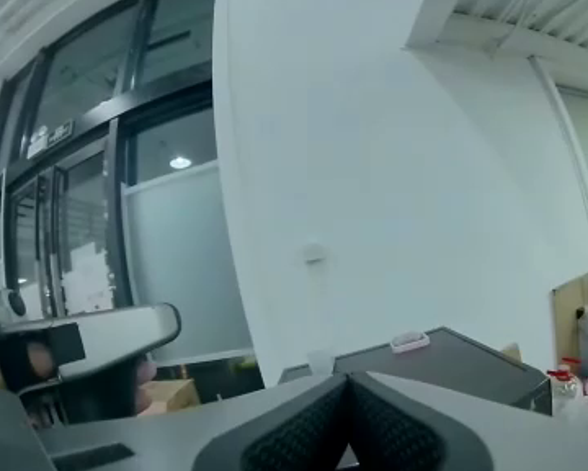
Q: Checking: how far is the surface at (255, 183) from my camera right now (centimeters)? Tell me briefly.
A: Looking through the camera, the surface at (255, 183) is about 119.6 cm away.
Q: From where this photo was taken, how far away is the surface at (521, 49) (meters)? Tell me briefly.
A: The z-distance from the camera to the surface at (521, 49) is 1.092 m.
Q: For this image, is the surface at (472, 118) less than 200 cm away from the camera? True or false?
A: True
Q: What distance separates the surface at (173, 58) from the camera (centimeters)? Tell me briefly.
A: In camera coordinates, the surface at (173, 58) has a depth of 154.8 cm.
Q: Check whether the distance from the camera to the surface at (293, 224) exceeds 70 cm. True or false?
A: True
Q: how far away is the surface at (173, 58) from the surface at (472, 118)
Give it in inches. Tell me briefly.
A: Going straight from the surface at (472, 118) to the surface at (173, 58) covers 79.1 in.
